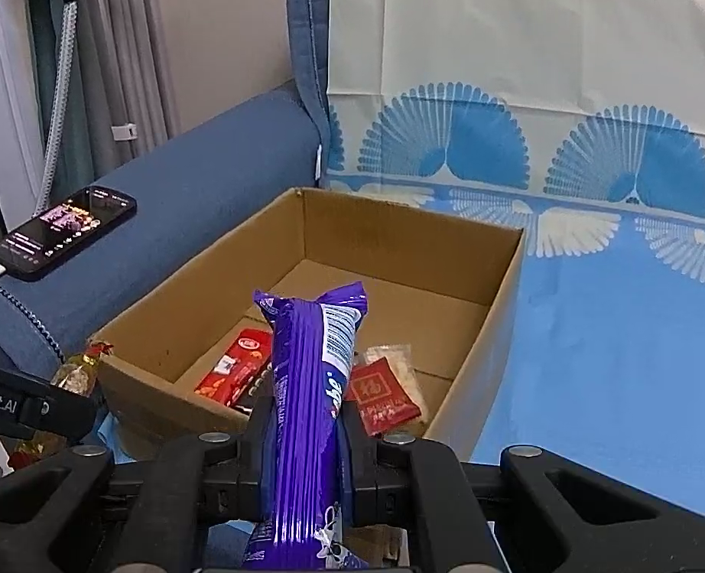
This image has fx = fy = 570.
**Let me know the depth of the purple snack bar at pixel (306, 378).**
Roughly 134 mm

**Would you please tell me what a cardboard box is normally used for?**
It is normally used for storing or carrying things.

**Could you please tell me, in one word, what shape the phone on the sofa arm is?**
Rectangular

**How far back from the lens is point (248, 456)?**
Roughly 103 mm

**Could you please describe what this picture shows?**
A black gripper holds a shiny purple package in front of an open cardboard box with a few small packets inside, next to a blue armrest with a phone on it.

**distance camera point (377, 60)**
Roughly 850 mm

